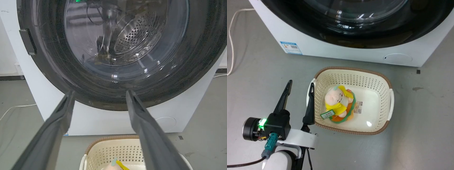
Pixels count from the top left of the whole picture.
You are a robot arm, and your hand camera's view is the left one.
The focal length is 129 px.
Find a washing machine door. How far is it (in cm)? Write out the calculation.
Position in the image: (203, 61)
Opposite edges: (34, 52), (221, 52)
Span in pixels = 221 − 34 = 187 px
True span ≈ 45.7 cm
Distance = focal length × true span ÷ span in pixels = 129 × 45.7 ÷ 187 = 31.5 cm
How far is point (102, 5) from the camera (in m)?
0.31
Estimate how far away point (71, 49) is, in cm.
35.9
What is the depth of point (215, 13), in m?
0.26
